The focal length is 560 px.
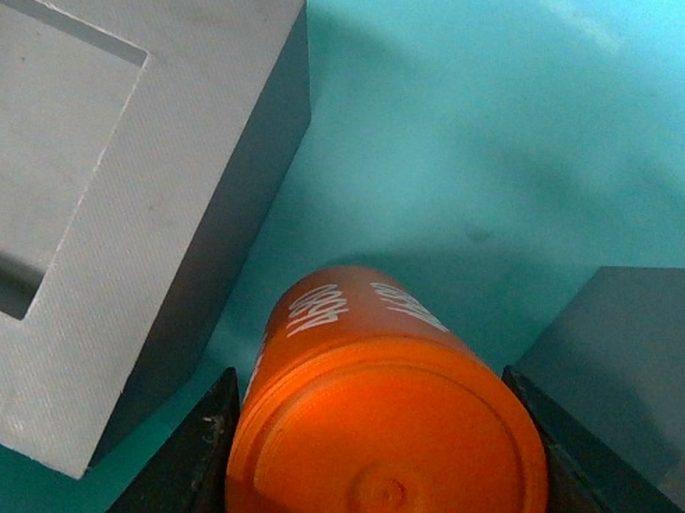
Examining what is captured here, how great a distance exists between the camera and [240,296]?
16.8 cm

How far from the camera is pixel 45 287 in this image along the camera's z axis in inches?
3.46

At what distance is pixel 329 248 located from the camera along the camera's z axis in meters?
0.169

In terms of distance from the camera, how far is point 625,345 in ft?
0.425

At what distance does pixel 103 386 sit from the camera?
88 millimetres

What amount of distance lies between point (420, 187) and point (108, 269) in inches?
4.14

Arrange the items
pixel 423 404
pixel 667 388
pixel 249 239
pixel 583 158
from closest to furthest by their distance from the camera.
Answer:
pixel 423 404
pixel 667 388
pixel 249 239
pixel 583 158

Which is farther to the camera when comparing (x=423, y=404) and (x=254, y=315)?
(x=254, y=315)

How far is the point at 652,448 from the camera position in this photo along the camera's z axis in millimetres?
100

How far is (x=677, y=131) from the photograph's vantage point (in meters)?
0.174

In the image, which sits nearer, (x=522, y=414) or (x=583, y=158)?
(x=522, y=414)

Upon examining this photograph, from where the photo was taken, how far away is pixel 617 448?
0.107 metres

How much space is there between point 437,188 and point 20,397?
124 mm

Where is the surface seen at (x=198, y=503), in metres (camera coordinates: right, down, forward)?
(-0.018, 0.031, 0.068)

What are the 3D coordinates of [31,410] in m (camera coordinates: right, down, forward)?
(-0.051, 0.025, 0.087)

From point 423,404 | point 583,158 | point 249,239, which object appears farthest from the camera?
point 583,158

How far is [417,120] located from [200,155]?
0.316 ft

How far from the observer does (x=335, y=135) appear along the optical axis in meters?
0.169

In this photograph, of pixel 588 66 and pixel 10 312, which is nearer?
pixel 10 312

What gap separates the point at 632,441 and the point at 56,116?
123 millimetres

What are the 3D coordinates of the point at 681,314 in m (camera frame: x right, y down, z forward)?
(0.071, 0.012, 0.120)

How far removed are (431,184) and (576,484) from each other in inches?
4.35
